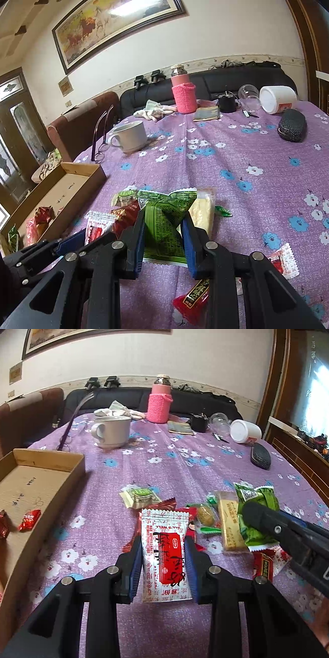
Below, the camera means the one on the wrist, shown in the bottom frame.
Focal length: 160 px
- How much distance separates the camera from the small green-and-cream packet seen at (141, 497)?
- About 19.3 centimeters
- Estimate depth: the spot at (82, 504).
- About 19.1 centimeters
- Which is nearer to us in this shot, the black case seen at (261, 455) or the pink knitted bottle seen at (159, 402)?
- The black case
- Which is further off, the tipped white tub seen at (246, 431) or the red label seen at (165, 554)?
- The tipped white tub
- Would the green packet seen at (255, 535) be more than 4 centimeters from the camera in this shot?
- Yes
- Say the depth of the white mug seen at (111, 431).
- About 29.1 centimeters
